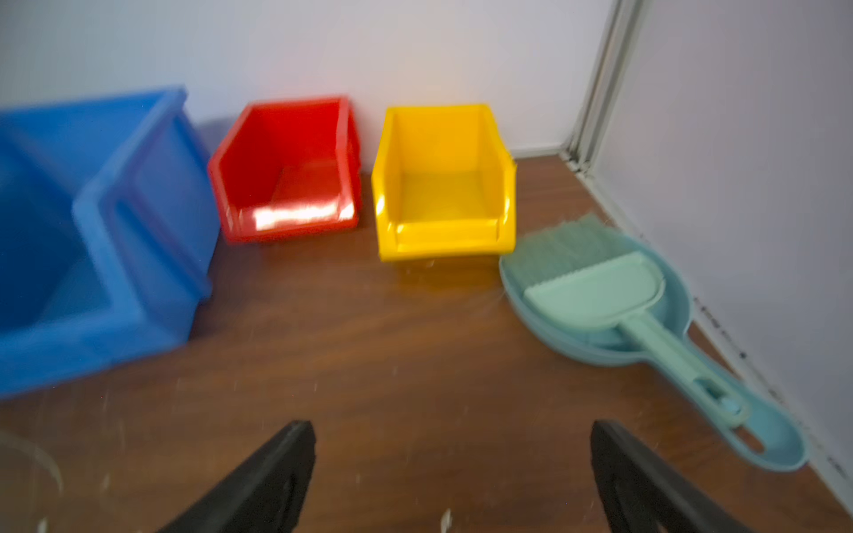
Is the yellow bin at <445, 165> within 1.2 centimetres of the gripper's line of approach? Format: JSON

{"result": false}

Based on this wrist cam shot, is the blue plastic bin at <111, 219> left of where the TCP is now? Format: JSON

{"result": true}

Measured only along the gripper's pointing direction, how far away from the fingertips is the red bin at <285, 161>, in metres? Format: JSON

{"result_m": 0.367}

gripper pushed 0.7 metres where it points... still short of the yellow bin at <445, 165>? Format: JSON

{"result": false}

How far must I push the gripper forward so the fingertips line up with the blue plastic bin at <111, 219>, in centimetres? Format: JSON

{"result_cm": 12.1}

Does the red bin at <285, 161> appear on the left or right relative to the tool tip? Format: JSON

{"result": "left"}

